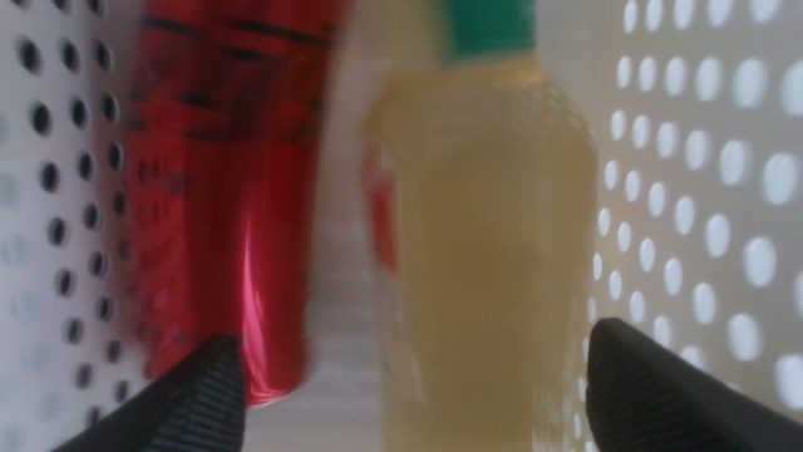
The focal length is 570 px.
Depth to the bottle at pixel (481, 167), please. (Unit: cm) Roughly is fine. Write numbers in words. Twenty centimetres
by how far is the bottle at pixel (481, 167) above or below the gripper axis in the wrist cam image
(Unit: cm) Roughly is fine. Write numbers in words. Up by two centimetres
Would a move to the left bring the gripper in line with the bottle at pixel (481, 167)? No
